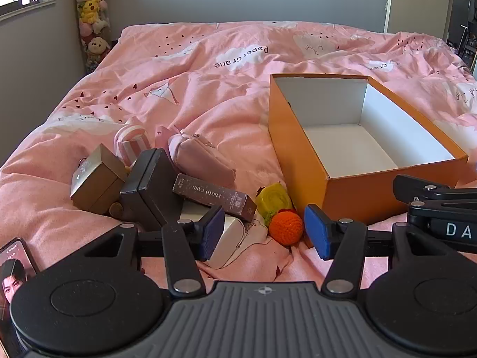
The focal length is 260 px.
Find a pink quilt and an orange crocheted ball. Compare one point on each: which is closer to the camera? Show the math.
Pink quilt: at (198, 78), depth ≈ 64.8 cm
Orange crocheted ball: at (287, 226), depth ≈ 30.0 cm
Depths: 30.0 < 64.8
Answer: orange crocheted ball
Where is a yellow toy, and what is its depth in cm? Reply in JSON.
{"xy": [90, 12], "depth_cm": 144.3}
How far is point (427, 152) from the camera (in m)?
0.354
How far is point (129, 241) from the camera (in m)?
0.079
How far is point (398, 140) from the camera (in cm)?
43.0
